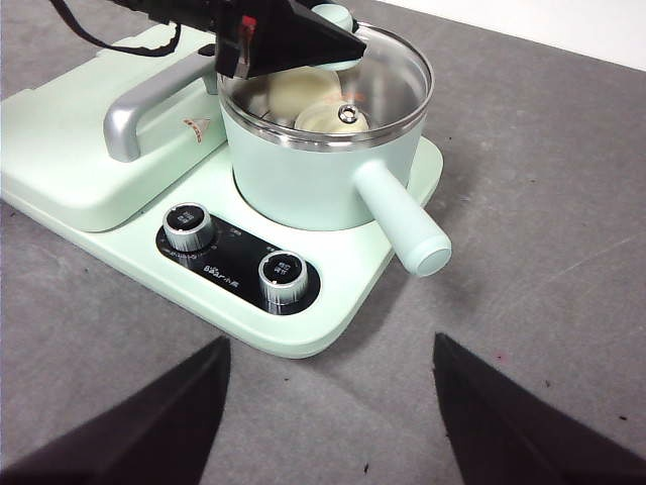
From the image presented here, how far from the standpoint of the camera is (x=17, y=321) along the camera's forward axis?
35.7 centimetres

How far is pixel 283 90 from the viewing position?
1.216 ft

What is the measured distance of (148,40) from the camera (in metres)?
0.474

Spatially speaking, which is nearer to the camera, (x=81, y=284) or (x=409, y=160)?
(x=409, y=160)

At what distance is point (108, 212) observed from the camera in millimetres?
337

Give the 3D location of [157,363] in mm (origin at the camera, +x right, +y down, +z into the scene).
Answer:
(-128, 91, 339)

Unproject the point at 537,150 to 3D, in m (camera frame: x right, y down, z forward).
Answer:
(0.234, -0.103, 0.518)

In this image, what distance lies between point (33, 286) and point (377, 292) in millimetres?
285

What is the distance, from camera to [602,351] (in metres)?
0.358

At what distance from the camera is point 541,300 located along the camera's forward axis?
0.387 m

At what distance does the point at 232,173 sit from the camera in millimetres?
395

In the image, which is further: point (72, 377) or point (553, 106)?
point (553, 106)

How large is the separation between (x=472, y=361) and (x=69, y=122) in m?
0.390

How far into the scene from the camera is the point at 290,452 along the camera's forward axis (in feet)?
0.993

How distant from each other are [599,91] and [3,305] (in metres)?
0.705

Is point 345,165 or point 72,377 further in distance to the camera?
point 72,377

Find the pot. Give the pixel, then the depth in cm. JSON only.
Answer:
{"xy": [303, 183], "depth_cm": 31.7}
